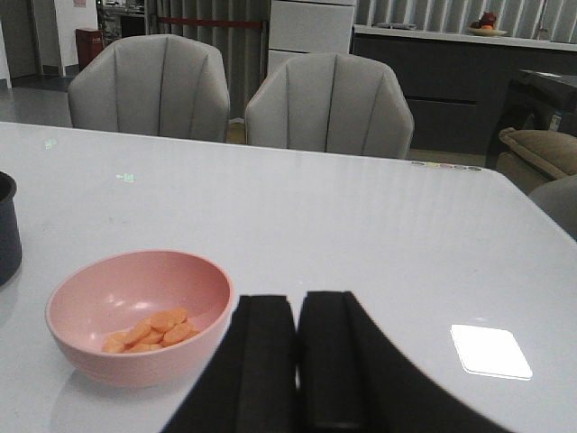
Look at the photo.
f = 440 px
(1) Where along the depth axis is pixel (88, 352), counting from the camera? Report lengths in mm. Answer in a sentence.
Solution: The estimated depth of pixel (88, 352) from the camera is 280 millimeters.
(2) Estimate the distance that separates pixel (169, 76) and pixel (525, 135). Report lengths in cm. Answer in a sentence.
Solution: Taking depth into account, pixel (169, 76) and pixel (525, 135) are 119.7 centimeters apart.
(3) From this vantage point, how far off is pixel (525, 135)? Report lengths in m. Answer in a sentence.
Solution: The distance from the camera to pixel (525, 135) is 1.525 meters.
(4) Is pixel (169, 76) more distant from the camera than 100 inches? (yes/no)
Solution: No
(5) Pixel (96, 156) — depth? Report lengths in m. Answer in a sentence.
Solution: The camera is separated from pixel (96, 156) by 0.791 meters.
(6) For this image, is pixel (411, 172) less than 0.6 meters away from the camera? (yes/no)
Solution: No
